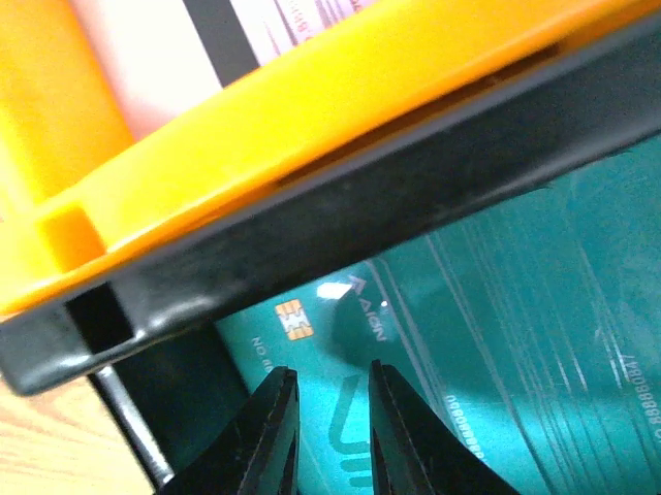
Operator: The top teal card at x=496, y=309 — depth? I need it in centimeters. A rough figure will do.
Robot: 10
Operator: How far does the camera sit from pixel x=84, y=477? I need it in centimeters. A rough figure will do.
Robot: 15
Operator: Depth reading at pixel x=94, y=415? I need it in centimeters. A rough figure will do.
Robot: 15
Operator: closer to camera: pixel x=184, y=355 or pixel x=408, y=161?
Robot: pixel x=408, y=161
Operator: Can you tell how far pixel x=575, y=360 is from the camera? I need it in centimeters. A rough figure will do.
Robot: 10
